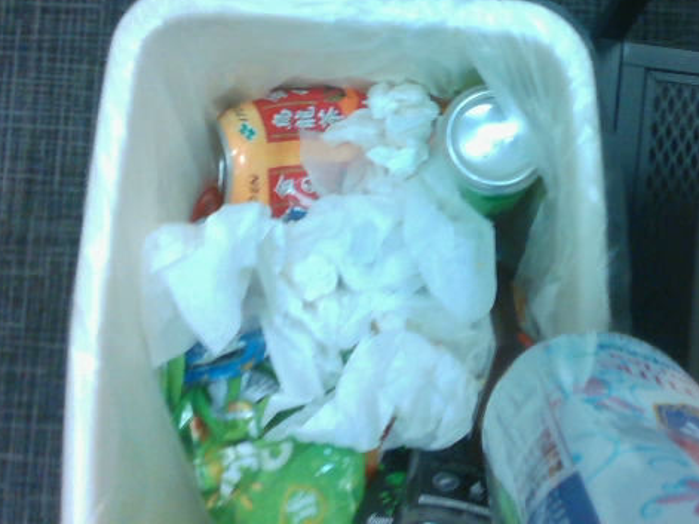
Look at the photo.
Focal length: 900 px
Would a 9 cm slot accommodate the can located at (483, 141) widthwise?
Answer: Yep
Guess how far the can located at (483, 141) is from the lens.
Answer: 0.440 m
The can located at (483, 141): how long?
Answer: 0.065 m
